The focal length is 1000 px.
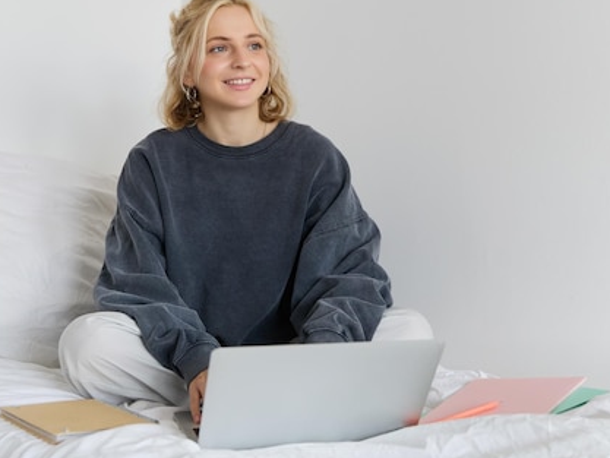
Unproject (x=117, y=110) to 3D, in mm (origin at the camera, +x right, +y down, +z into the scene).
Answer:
(-439, -278, 2316)

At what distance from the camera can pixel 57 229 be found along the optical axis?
183cm

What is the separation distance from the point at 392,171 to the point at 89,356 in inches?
30.9

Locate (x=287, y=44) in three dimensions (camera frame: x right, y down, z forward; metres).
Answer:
(-0.04, -0.41, 2.19)

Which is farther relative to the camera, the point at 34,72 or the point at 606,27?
the point at 34,72

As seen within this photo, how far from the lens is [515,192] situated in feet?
5.54

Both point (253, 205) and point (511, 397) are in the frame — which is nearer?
point (511, 397)

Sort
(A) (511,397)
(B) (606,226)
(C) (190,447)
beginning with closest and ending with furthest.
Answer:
1. (C) (190,447)
2. (A) (511,397)
3. (B) (606,226)

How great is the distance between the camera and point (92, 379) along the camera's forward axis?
4.52 feet

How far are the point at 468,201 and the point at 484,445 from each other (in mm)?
854

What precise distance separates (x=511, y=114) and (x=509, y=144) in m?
0.05

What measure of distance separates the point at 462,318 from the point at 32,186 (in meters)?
0.84

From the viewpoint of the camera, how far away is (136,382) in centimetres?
140

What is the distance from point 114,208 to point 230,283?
45 centimetres

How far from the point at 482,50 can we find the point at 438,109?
0.14 metres

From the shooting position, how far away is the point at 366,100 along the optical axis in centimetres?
199

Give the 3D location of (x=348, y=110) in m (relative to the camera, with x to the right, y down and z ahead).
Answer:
(0.09, -0.24, 2.03)

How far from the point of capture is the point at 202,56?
5.43 feet

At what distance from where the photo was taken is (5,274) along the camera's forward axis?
67.8 inches

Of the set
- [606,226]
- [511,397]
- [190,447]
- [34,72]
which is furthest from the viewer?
[34,72]

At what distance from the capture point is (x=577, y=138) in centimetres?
160

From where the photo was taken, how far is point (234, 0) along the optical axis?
171 cm

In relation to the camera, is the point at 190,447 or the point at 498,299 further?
the point at 498,299
